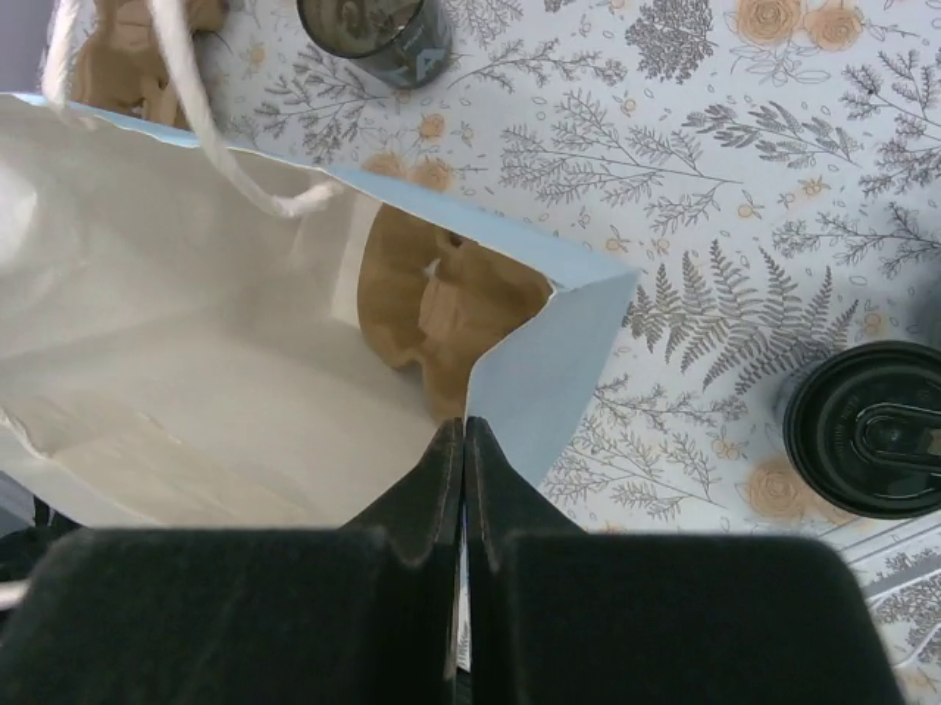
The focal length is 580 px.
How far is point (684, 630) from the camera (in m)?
0.030
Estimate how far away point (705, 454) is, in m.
0.399
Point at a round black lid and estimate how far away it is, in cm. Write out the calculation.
Location: (863, 414)
Edge pixels: (862, 345), (862, 514)
Apparent span = 514 - 345 = 169 px
Physical span ≈ 8.5 cm
Depth = focal length × physical span / apparent span = 580 × 8.5 / 169 = 29.2 cm
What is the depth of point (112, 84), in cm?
46.8
